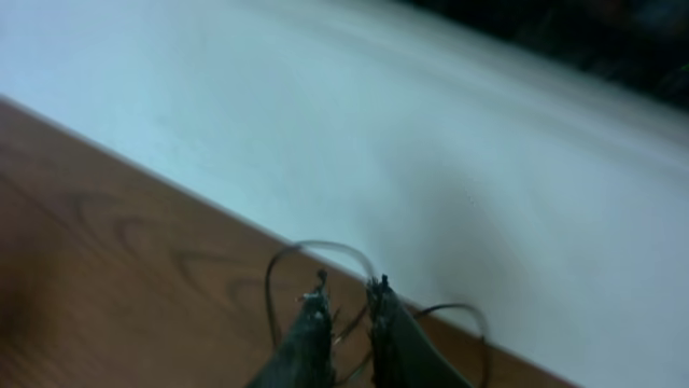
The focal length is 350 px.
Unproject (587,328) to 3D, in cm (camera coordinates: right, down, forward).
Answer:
(30.8, 17.0, 43.3)

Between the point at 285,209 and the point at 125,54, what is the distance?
0.29 m

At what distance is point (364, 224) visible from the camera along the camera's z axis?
1.540 ft

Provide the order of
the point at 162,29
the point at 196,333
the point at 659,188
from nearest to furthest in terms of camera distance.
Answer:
the point at 659,188
the point at 162,29
the point at 196,333

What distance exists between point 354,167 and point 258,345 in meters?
0.28

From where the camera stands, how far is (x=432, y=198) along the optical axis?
1.305 ft

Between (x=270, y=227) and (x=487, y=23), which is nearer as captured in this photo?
(x=487, y=23)

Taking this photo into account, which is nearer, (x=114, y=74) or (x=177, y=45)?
(x=177, y=45)

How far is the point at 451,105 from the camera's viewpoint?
1.048ft

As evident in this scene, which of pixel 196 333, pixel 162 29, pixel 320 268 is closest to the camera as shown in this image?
pixel 162 29

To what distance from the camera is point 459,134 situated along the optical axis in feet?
1.10

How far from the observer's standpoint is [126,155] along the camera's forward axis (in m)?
0.60

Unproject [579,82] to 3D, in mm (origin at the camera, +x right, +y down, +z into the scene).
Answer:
(205, -94, 297)

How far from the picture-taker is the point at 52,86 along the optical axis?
547mm

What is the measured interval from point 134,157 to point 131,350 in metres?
0.32

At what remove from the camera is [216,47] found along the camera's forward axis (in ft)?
1.24

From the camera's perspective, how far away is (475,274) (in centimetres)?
44.8

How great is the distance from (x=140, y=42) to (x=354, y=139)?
0.29m

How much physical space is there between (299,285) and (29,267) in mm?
372

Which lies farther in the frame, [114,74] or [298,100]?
[114,74]

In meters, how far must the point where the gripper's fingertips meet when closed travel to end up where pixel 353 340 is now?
0.44

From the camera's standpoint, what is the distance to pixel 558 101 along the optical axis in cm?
28.9

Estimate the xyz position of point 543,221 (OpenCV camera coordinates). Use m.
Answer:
(0.209, 0.030, 0.360)

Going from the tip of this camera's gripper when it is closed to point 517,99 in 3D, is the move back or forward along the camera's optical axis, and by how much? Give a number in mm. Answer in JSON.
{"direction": "forward", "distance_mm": 203}

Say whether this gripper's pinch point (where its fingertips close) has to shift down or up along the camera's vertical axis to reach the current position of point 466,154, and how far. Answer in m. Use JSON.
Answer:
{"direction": "up", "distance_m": 0.072}

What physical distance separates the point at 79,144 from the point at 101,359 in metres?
0.39

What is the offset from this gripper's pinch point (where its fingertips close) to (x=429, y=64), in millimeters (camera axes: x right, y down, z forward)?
(77, -148, 212)
